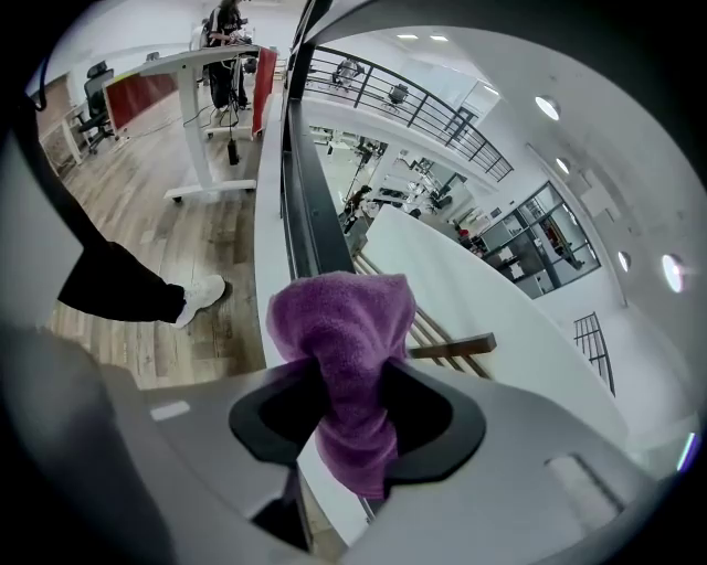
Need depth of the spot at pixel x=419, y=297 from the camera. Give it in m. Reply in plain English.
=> 2.04 m or so.
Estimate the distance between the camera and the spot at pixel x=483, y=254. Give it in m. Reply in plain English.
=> 6.35 m, roughly.
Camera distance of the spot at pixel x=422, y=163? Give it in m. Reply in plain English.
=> Close to 6.95 m.
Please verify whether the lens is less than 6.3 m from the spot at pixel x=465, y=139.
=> Yes
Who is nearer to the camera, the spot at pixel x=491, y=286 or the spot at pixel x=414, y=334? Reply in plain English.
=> The spot at pixel x=491, y=286 is nearer.
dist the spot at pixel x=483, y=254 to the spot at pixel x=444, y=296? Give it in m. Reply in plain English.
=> Around 6.70 m.
